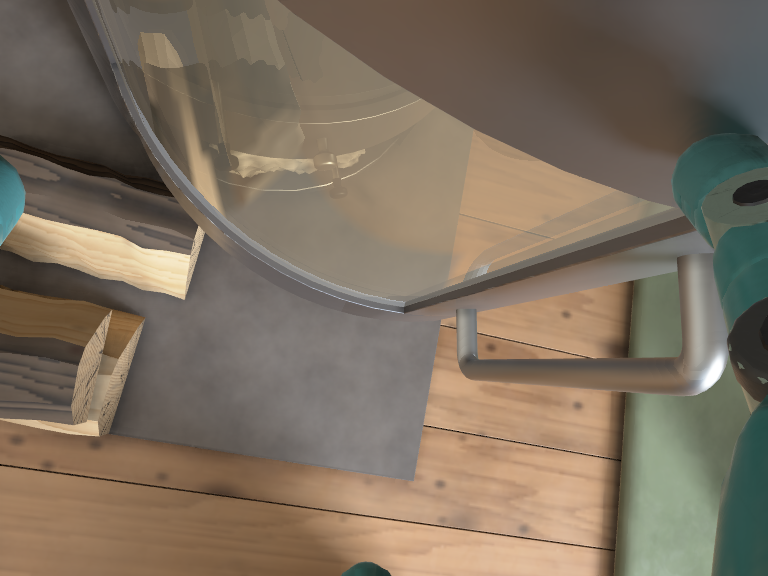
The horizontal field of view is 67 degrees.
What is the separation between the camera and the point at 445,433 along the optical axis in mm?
879

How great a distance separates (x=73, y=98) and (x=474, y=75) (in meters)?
0.843

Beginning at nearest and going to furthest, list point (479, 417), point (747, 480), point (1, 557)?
point (747, 480), point (1, 557), point (479, 417)

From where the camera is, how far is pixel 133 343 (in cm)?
75.6

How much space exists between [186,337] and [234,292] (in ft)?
0.292

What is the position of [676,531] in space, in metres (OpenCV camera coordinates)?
(0.458, 0.382, 0.915)

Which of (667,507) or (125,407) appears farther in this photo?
(667,507)

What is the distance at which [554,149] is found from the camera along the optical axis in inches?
5.38

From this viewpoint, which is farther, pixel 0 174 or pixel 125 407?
pixel 125 407

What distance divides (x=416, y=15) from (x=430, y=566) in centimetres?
86.9

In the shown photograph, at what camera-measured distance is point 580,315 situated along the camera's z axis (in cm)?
96.0

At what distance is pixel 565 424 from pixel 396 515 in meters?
0.305

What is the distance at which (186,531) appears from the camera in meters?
0.774

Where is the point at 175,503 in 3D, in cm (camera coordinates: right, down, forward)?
(-27.7, 28.6, 77.5)

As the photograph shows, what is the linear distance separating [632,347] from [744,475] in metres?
0.969

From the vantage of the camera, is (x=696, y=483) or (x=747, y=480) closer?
(x=747, y=480)

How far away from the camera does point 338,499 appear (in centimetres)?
82.8

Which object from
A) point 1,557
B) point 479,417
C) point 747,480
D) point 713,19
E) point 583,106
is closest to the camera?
point 747,480

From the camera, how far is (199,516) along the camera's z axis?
2.561 ft

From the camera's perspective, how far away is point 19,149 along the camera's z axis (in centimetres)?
70.4

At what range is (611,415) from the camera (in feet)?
3.122

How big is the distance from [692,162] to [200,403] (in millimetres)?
772

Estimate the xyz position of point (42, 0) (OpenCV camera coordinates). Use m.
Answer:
(-0.473, -0.398, 0.809)
